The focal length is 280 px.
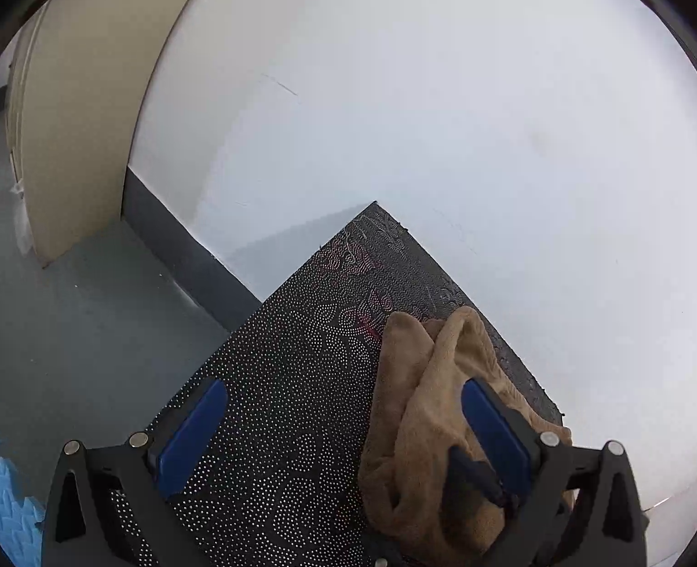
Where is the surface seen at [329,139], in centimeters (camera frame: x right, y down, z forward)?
(-3.5, -27.3, 48.7)

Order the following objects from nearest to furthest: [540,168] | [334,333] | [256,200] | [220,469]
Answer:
1. [220,469]
2. [334,333]
3. [540,168]
4. [256,200]

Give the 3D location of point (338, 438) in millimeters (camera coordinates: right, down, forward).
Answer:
(-7, 109, 179)

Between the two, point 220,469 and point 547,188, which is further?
point 547,188

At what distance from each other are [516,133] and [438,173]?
0.542ft

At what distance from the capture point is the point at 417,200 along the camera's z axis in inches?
19.42

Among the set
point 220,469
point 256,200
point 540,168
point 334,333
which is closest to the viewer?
point 220,469

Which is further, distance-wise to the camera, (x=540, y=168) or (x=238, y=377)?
(x=540, y=168)

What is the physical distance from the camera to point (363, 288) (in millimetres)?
303

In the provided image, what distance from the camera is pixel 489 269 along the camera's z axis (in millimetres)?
506

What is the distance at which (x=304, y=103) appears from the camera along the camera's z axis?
1.517 ft

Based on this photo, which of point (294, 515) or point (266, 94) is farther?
point (266, 94)

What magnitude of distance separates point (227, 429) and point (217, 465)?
23mm

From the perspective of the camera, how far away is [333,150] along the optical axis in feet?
1.626

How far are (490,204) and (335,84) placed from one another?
35.6cm

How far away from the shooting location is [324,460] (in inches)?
6.36

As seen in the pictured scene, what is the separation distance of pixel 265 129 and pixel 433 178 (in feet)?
1.153

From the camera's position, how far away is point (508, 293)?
20.30 inches

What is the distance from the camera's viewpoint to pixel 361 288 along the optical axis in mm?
300

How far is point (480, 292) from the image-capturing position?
53.5 cm

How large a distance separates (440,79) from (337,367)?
1.533ft

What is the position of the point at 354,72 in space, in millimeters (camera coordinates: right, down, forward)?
(13, -379, 405)

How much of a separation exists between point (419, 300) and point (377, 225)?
0.133 meters
